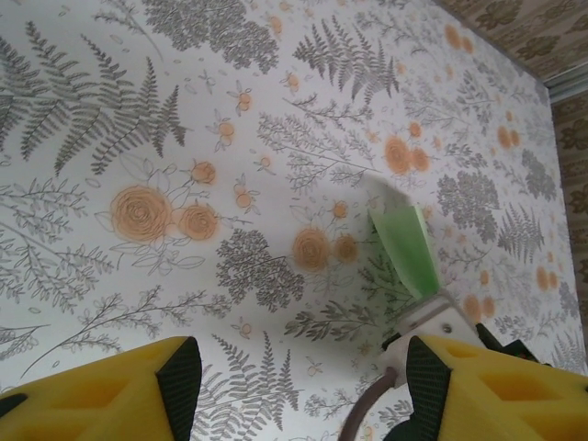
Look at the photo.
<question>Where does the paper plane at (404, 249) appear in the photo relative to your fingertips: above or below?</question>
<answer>above</answer>
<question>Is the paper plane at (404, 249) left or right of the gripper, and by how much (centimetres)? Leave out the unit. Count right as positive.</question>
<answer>10.5</answer>
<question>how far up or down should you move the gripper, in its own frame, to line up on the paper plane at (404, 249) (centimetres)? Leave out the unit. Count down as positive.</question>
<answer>11.0</answer>
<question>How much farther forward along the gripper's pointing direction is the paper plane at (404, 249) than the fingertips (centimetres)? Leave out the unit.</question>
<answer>24.2</answer>
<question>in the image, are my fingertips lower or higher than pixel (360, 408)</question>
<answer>higher</answer>
